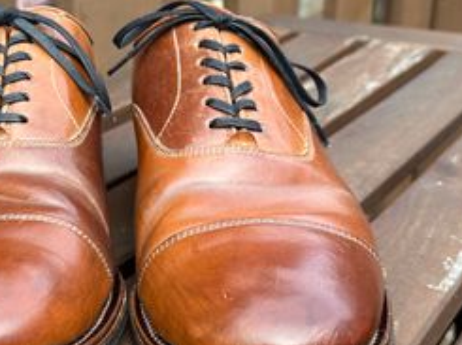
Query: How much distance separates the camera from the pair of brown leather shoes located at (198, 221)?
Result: 602 millimeters
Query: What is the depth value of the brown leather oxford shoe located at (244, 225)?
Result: 590 millimeters
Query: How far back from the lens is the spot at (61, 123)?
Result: 681 millimeters
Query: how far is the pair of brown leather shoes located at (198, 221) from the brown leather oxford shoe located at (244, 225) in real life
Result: 22 millimeters
